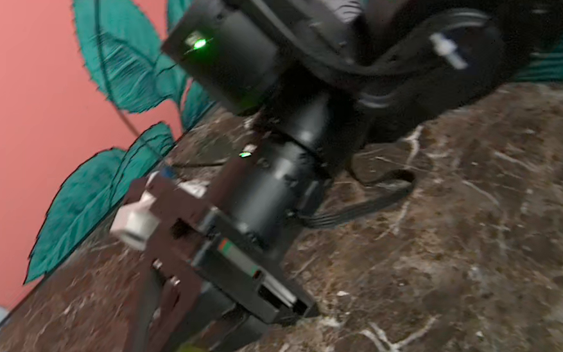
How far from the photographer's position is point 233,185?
0.244 meters

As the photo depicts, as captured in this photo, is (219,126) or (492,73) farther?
(219,126)

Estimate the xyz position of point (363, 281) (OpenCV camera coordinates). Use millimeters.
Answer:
(65, 88, 432)

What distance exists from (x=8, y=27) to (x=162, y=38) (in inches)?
10.84

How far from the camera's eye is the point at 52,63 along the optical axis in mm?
511

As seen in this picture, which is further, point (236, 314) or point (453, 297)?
point (453, 297)

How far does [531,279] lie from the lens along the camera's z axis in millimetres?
415

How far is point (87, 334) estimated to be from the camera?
41.5cm

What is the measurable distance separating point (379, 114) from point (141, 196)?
0.162 metres

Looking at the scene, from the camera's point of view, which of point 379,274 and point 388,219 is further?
point 388,219

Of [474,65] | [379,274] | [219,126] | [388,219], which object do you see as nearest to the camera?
[474,65]

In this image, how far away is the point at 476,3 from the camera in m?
0.219

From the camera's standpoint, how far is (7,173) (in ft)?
1.521

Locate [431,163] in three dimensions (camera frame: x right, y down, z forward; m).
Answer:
(0.150, -0.013, 0.547)

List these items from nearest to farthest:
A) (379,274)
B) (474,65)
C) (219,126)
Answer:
(474,65) → (379,274) → (219,126)

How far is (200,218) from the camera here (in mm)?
206

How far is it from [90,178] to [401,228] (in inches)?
15.64

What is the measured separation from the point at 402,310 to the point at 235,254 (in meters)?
0.226

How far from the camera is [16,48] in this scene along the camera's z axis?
18.20 inches

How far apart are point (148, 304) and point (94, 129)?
1.354ft

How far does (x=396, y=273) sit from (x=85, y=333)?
0.993ft

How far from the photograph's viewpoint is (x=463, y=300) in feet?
1.333

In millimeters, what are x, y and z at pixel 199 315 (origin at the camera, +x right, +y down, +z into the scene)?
(-42, 66, 218)
